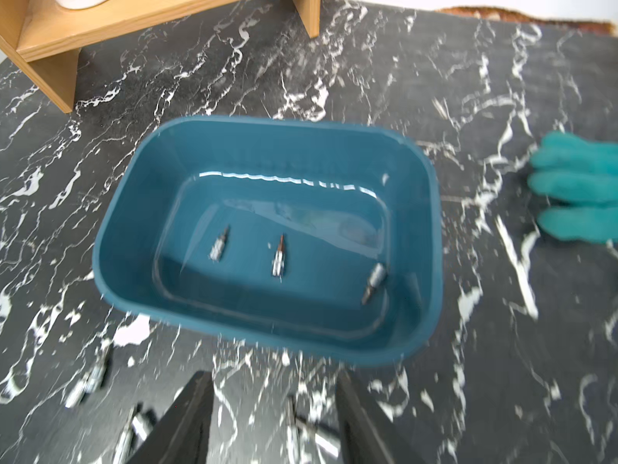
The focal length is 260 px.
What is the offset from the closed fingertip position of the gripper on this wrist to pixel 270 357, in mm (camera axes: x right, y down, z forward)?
(-20, 46, 118)

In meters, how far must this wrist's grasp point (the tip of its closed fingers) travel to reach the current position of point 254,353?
0.131

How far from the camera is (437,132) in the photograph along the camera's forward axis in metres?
0.299

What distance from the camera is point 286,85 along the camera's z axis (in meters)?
0.331

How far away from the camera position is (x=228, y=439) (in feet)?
0.624

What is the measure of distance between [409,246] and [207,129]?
7.83 inches

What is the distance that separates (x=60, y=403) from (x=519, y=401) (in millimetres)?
362

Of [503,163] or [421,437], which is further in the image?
[503,163]

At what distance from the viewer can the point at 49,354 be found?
208 millimetres

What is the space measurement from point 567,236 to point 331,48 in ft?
1.030

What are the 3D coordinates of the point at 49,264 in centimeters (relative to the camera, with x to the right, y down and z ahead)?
(-27.4, 3.2, 23.9)

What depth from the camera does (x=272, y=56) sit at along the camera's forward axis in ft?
1.159

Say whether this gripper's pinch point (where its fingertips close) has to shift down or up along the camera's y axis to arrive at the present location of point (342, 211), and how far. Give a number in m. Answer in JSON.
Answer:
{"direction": "up", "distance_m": 0.070}

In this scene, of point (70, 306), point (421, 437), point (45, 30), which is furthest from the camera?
point (45, 30)

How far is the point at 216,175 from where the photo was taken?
0.272 m

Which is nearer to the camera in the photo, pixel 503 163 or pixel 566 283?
pixel 566 283

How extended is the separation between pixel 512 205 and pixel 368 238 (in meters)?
0.135

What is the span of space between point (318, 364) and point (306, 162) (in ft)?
0.550

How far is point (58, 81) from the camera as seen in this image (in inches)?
12.19

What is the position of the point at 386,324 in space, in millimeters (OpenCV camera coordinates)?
(60, 69, 216)

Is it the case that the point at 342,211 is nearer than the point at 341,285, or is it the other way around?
the point at 341,285

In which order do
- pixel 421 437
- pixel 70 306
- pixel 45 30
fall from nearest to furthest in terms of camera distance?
pixel 421 437 → pixel 70 306 → pixel 45 30

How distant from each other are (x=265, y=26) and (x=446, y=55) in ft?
0.810

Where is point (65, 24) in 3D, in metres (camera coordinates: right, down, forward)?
(-0.289, -0.231, 0.274)

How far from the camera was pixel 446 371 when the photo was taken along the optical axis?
0.212m

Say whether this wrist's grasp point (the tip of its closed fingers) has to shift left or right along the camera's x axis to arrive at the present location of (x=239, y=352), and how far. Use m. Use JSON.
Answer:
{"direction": "left", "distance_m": 0.047}

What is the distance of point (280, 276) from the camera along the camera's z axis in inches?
9.25
